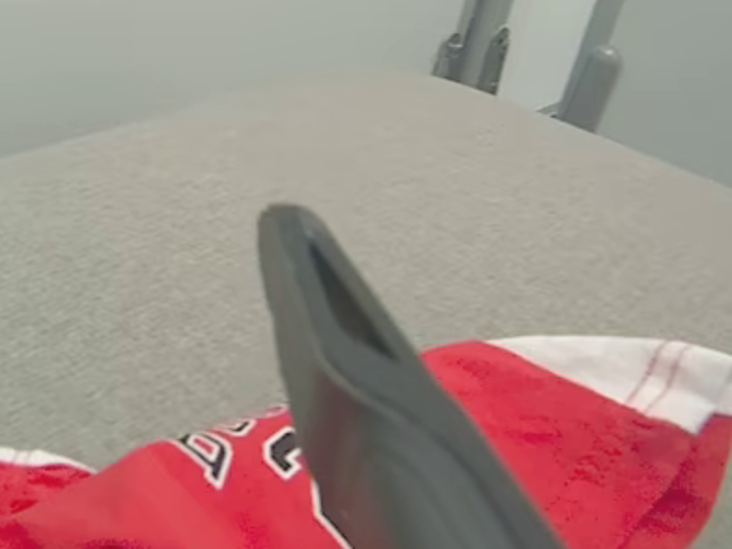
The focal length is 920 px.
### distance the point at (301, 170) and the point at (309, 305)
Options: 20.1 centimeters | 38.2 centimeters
38.2 centimeters

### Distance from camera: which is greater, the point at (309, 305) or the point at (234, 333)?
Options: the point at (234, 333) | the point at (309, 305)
the point at (234, 333)

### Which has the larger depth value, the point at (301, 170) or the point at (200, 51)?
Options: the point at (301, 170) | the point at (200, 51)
the point at (200, 51)

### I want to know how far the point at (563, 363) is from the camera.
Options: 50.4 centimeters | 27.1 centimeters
27.1 centimeters

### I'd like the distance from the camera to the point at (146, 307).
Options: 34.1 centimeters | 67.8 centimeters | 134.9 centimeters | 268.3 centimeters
34.1 centimeters

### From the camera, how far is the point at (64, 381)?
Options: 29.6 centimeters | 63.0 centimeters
29.6 centimeters

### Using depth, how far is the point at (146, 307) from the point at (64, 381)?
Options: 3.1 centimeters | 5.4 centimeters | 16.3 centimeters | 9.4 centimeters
5.4 centimeters

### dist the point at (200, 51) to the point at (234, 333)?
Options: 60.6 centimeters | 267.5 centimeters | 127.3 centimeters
60.6 centimeters

